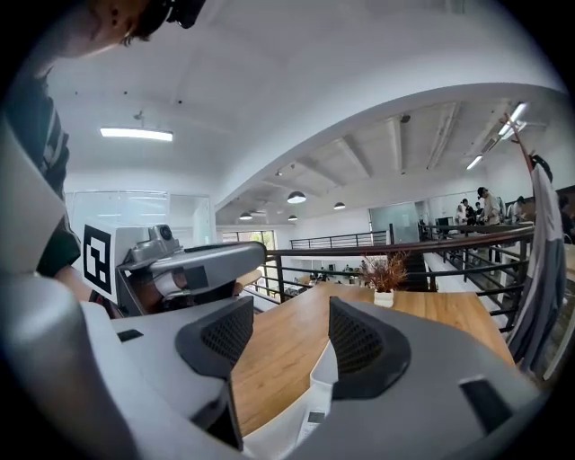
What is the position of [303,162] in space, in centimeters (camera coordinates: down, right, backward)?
(-201.3, 42.1, -369.3)

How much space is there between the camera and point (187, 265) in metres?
0.10

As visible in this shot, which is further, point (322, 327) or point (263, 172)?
point (263, 172)

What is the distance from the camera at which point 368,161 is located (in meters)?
4.17

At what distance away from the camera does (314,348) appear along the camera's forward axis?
14.95 inches

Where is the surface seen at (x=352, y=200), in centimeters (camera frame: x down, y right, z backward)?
(-141.1, 296.4, -588.3)

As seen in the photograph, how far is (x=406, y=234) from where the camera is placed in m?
5.09

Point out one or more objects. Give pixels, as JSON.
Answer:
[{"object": "white ceiling", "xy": [314, 91]}]

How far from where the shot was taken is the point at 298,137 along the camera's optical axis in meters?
1.36

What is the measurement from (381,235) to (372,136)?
4.23m

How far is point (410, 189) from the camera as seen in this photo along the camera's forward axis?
170.35 inches

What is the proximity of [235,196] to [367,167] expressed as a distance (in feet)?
16.15

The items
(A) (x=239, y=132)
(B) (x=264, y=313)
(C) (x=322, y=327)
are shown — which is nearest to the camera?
(C) (x=322, y=327)

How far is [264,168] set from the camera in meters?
1.83

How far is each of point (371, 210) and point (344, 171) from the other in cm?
268.8

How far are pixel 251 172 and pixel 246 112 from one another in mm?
1431

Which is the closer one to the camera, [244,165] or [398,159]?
[244,165]

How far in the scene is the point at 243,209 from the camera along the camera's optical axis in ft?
19.89
